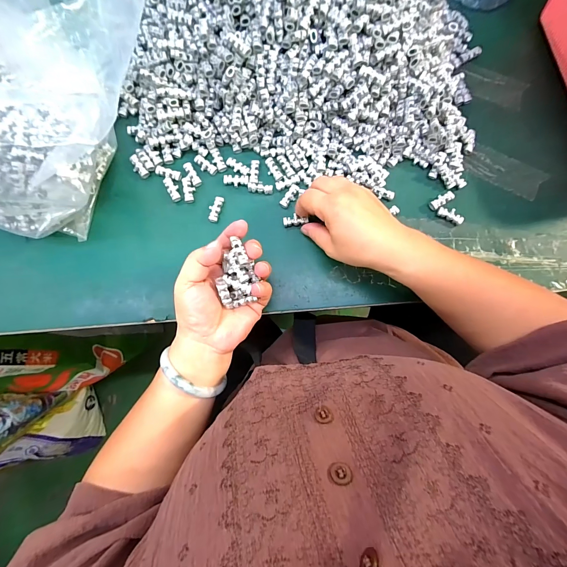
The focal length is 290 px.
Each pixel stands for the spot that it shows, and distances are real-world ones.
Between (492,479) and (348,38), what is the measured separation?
1.303ft

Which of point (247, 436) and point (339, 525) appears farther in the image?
point (247, 436)

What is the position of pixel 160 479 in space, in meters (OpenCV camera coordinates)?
(-0.105, 0.169, 0.250)

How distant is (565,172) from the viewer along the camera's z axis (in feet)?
1.168

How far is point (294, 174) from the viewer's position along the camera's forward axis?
1.153ft

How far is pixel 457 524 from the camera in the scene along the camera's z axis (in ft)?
0.484

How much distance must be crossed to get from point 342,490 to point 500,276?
232mm

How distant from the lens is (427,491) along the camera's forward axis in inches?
6.20

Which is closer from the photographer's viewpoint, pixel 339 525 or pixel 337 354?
pixel 339 525

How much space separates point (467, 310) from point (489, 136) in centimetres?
25.0

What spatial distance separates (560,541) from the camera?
0.437 feet

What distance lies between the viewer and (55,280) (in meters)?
0.334

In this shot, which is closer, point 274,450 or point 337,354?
point 274,450

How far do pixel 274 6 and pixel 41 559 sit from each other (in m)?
0.527

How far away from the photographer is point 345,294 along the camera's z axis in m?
0.337

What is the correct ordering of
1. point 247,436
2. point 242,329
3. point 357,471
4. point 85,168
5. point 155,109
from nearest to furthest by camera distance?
point 357,471 < point 247,436 < point 242,329 < point 85,168 < point 155,109

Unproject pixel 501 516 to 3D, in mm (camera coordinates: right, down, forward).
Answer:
(109, 117, 146)

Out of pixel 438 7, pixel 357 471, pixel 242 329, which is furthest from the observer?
pixel 438 7

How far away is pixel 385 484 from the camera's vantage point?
16.5 cm

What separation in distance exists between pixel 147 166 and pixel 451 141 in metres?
0.362

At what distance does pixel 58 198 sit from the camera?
30.6cm

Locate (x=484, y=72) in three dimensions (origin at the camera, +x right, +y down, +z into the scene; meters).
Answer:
(0.265, -0.277, 0.382)

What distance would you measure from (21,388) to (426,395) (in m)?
0.848
